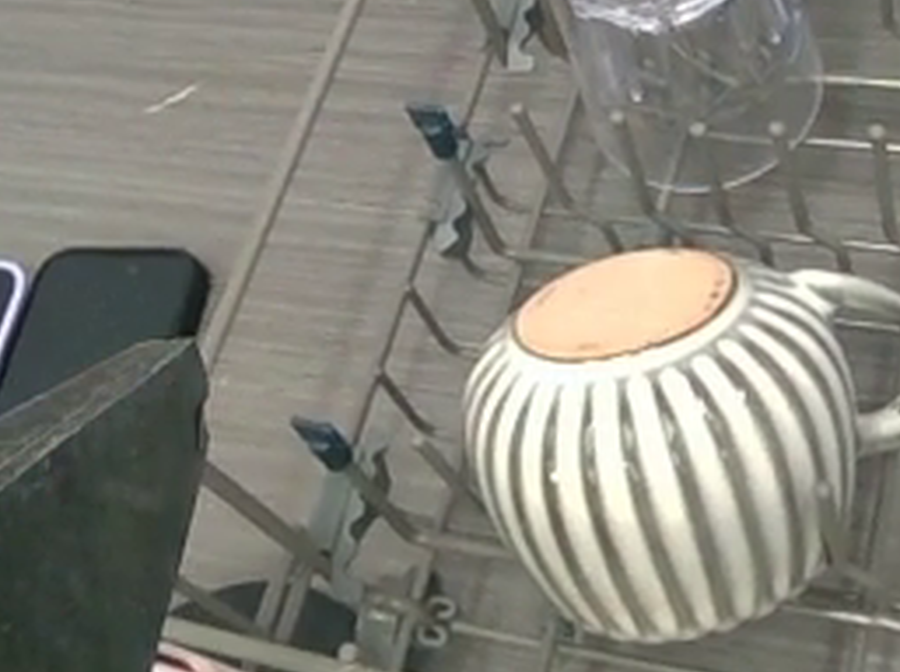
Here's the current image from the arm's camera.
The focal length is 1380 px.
Question: With x increasing toward the image's left edge, which of the black phone at [103, 302] or the striped mug at [670, 432] has the smaller x?
Answer: The striped mug

Question: Once the image is turned upside down by a half-turn rotation, is the black phone at [103, 302] on the right or left of the striped mug at [670, 432]?
Answer: Right

Question: Leaving out the nearer of the striped mug at [670, 432] and the black phone at [103, 302] to the camera, is the black phone at [103, 302] the one left?
Answer: Yes

Question: In a camera frame with z pointing forward, is the z-offset from the black phone at [103, 302] to the striped mug at [670, 432] positive or negative?
Answer: Negative

